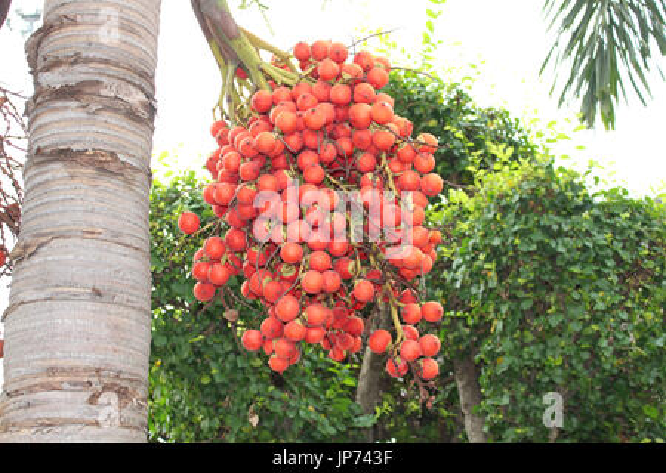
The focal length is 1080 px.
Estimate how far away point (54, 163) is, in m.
1.44
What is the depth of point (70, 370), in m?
1.38
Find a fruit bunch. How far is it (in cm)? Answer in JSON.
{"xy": [324, 216], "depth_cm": 150.6}
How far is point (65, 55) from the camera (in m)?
1.47
